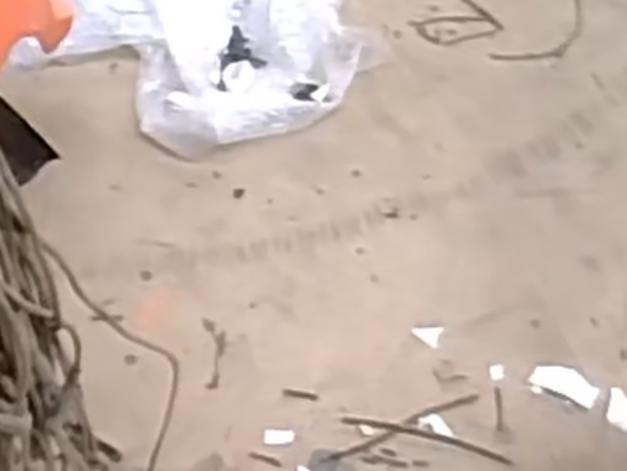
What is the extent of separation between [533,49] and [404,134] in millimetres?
188

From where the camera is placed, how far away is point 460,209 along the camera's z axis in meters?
1.018

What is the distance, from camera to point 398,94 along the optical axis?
1.097 m

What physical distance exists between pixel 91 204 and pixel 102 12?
228 millimetres

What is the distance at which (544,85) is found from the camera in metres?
1.113

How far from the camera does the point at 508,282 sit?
0.978 meters

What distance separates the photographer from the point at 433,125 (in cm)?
107.5

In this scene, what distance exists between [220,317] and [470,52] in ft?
1.351

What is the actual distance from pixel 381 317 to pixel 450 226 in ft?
0.385

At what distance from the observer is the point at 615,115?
1097 mm

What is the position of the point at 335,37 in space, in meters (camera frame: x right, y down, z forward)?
(0.023, -0.203, 1.114)

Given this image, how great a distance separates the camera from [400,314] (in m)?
0.948

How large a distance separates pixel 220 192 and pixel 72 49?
24.6cm

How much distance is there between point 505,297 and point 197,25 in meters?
0.416

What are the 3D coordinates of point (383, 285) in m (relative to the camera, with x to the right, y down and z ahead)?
(0.060, 0.042, 0.965)

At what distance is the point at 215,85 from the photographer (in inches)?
42.56

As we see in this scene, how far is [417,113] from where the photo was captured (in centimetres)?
108.3

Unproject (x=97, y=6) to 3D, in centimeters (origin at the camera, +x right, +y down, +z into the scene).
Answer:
(-22.7, -24.1, 113.2)
